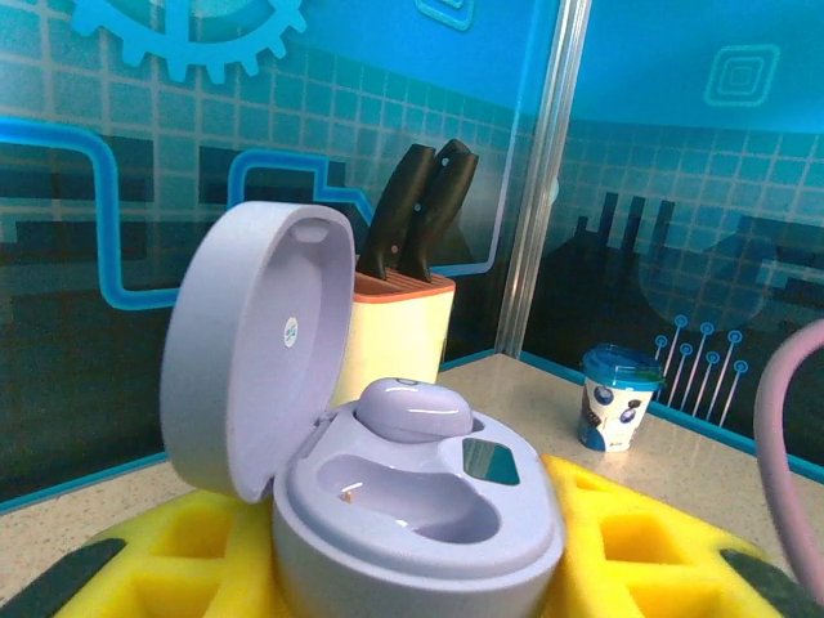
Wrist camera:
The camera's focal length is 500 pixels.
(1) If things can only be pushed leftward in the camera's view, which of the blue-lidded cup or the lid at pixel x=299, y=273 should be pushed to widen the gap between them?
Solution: the lid
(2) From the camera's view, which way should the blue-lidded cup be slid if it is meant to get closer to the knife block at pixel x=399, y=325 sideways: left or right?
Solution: left
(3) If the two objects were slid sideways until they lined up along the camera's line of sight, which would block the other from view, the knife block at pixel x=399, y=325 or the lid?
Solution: the lid
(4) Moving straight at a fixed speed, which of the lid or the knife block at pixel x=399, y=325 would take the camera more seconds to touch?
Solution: the knife block
